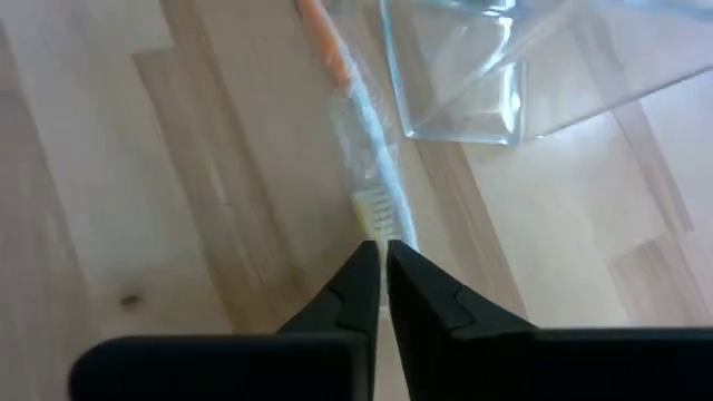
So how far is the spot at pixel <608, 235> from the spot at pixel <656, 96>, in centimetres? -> They're about 7.8 cm apart.
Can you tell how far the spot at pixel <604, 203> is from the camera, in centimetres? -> It's about 15.3 cm away.
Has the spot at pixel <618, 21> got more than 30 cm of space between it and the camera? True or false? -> false
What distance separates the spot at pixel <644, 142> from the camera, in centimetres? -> 16.5 cm, roughly.
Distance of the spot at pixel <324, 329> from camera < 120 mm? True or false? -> true
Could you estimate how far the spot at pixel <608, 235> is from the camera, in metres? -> Roughly 0.151 m from the viewpoint.
